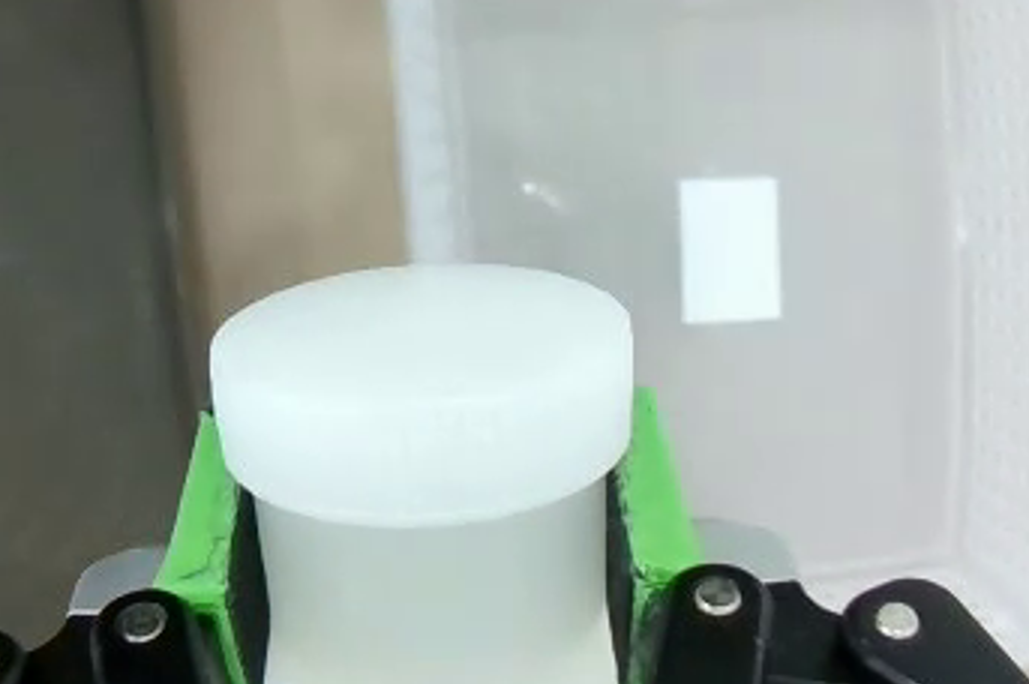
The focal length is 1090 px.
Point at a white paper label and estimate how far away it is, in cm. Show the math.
Location: (727, 217)
Edges: (727, 181), (732, 322)
Size in the image = √((732 − 727)² + (322 − 181)²) = 141 px
True size ≈ 5.1 cm
Depth = focal length × true size / size in the image = 1090 × 5.1 / 141 = 39.4 cm
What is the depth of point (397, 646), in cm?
12.5
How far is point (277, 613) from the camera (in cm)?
12.9
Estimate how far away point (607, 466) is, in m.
0.13
